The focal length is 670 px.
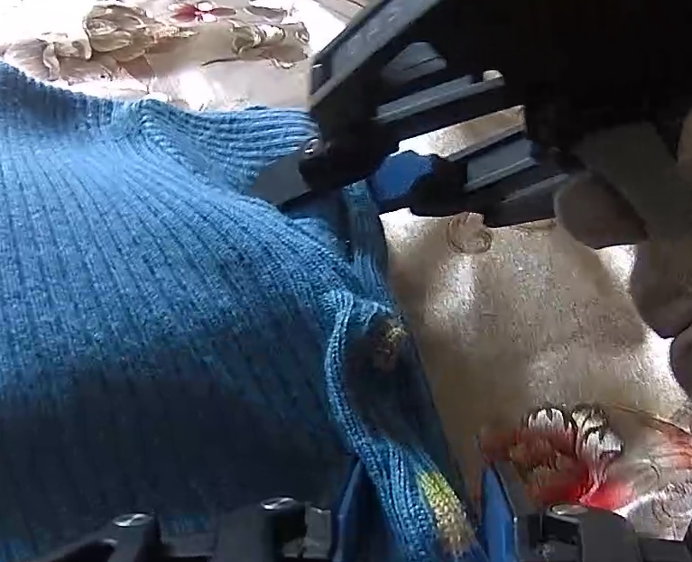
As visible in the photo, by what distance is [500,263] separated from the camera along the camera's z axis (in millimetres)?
252

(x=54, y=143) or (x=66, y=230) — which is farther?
(x=54, y=143)

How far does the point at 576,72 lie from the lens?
13.2 cm

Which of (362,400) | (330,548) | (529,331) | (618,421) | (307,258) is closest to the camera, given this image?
(330,548)

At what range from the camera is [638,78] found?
0.13 metres

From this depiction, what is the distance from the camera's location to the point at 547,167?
18.5 cm

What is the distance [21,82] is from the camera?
23.8 cm

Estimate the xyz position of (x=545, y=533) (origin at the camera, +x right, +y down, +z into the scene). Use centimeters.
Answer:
(3.1, 4.0, 9.7)

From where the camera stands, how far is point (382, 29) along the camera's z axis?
143 mm

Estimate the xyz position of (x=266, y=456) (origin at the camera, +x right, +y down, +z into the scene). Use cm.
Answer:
(-1.9, 4.0, 15.1)

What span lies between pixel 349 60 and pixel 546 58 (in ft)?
0.15

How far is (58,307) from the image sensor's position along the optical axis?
0.516 ft

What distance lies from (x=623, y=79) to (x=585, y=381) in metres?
0.12

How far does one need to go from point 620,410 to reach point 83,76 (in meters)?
0.31

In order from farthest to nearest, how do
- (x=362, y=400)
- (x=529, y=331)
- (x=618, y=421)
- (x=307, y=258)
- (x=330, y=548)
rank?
1. (x=529, y=331)
2. (x=618, y=421)
3. (x=307, y=258)
4. (x=362, y=400)
5. (x=330, y=548)

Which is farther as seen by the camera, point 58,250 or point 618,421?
point 618,421

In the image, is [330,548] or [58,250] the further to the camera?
[58,250]

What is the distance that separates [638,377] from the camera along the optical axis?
0.22 metres

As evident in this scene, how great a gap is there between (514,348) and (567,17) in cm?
13.3

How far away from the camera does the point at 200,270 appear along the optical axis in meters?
0.17

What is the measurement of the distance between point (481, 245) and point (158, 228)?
12.9 centimetres

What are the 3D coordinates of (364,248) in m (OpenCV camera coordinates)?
(0.005, -0.010, 0.206)

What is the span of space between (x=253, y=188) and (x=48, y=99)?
0.10m
